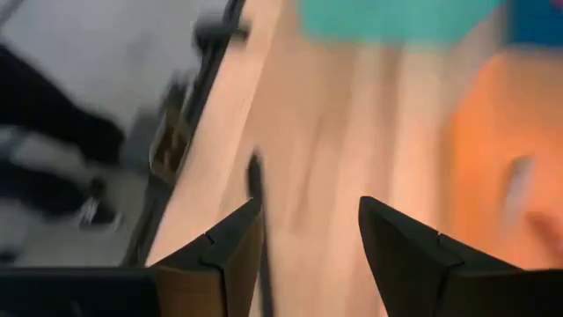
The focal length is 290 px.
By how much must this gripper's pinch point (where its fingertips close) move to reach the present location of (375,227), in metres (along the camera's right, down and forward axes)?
(0.018, 0.003, -0.020)

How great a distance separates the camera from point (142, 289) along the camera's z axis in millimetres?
35

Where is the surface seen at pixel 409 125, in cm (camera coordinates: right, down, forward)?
(11.7, -3.2, 26.3)

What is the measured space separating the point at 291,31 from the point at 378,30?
0.093 meters

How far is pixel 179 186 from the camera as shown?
9.90 inches

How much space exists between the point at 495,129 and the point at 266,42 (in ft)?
0.784

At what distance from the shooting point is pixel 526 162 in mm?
245

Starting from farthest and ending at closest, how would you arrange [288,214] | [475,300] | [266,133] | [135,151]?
[266,133] > [288,214] > [135,151] > [475,300]

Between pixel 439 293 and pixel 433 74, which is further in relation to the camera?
pixel 433 74

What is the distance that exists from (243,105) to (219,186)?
3.30 inches

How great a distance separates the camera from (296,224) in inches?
9.22

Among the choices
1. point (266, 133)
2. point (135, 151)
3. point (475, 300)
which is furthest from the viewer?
point (266, 133)

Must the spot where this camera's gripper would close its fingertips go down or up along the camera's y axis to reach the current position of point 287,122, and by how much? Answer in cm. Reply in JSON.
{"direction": "up", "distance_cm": 5.4}

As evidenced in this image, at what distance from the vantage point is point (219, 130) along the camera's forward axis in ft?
0.887

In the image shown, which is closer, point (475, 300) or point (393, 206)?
point (475, 300)

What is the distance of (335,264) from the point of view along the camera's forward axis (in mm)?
221

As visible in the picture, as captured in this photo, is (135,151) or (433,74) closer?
(135,151)

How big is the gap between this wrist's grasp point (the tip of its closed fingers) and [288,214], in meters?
0.131

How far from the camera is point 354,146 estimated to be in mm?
258

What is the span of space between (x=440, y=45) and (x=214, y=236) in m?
0.321

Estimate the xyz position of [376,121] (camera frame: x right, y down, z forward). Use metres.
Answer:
(0.088, -0.036, 0.266)

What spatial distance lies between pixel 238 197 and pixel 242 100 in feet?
0.320

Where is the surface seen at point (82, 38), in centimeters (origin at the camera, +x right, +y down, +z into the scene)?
(-75.0, -45.5, 105.4)

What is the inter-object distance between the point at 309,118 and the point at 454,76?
0.153 metres

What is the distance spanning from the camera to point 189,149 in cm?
26.4

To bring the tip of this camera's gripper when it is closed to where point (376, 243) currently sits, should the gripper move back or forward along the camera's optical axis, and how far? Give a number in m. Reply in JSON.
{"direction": "back", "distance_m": 0.020}

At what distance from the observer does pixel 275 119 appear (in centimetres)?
27.2
